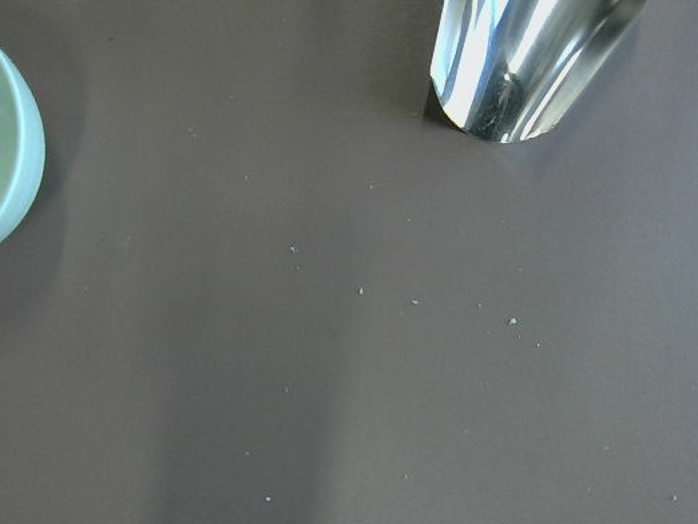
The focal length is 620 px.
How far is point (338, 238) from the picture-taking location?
1.097 ft

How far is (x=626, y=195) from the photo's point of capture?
0.325 m

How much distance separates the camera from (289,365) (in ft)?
1.094

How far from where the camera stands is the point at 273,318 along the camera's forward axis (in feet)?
1.100

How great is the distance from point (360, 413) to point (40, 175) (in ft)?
0.691

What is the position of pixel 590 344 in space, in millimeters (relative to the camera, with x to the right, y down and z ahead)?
(128, 44, 323)

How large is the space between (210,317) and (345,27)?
0.570 feet

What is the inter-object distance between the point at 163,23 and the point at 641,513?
36.9 centimetres

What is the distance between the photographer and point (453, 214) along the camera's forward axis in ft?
1.085

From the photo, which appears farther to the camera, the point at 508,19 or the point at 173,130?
the point at 173,130

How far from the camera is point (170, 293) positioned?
339 millimetres

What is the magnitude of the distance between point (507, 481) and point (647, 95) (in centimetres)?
21.8

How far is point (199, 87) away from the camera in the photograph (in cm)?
34.2

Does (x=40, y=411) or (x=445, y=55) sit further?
(x=40, y=411)

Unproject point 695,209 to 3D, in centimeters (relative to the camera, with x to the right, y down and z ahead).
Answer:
(18.3, -2.8, 32.2)

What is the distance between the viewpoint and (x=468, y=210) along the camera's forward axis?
1.083 ft

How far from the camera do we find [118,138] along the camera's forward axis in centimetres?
34.5

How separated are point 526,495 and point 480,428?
0.043 m

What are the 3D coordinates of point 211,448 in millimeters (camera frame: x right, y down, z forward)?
(-75, 102, 335)

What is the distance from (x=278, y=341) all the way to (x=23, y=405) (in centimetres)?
14.7
